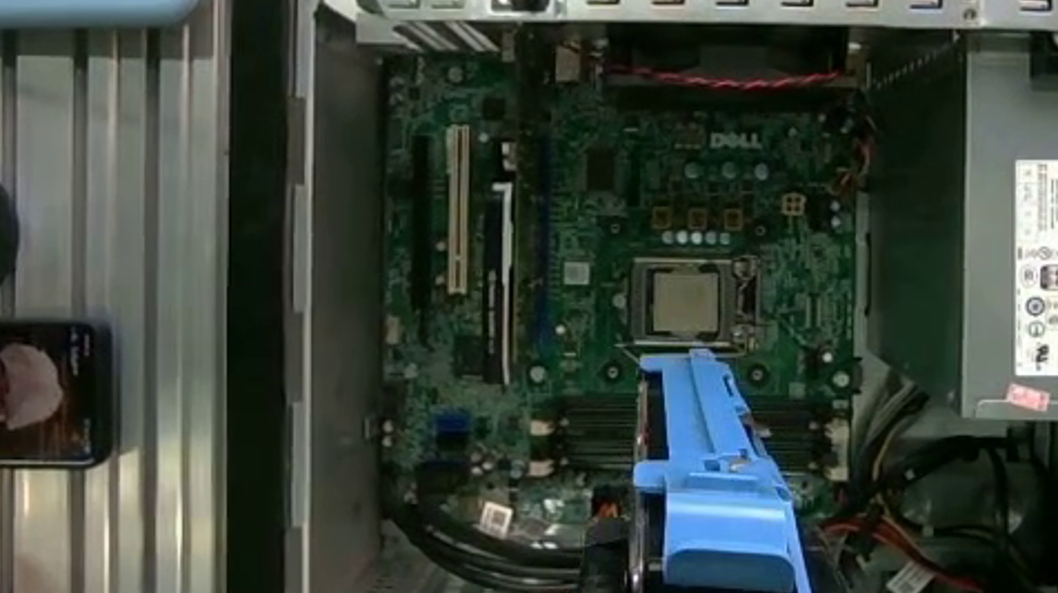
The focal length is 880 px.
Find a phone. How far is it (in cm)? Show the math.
Location: (27, 387)
Endpoints: (28, 320), (28, 467)
Apparent size = 467 - 320 = 147 px
Real size ≈ 7.8 cm
Depth = focal length · real size / apparent size = 880 · 7.8 / 147 = 46.7 cm
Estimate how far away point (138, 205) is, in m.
0.473
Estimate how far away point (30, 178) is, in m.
0.474
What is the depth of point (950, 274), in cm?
32.8
